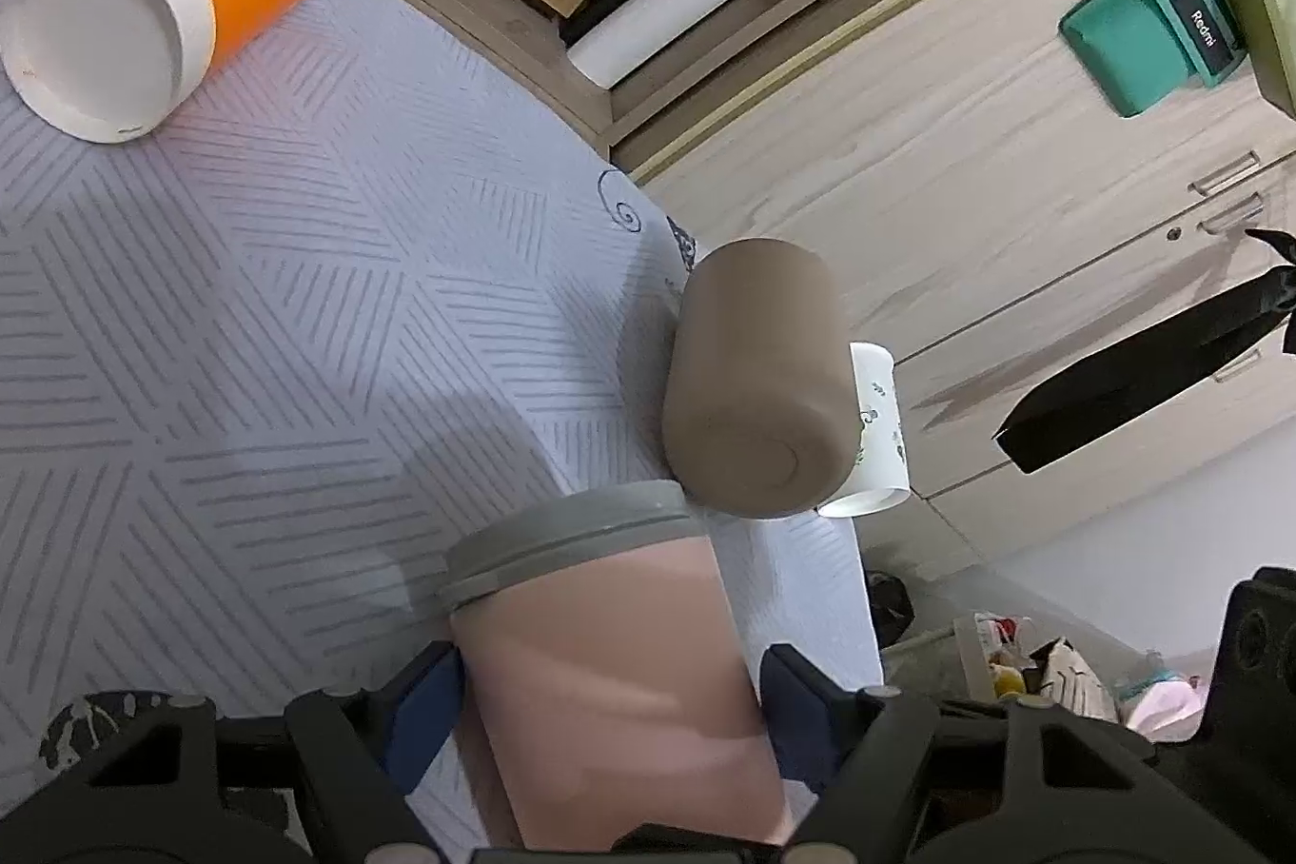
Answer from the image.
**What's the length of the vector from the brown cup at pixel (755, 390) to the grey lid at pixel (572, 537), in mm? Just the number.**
116

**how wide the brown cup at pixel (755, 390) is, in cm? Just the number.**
6.8

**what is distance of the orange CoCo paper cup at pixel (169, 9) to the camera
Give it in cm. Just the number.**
9.8

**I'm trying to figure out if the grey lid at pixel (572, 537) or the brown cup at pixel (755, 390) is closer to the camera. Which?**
grey lid

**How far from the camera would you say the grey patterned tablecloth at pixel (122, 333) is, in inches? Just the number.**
4.8

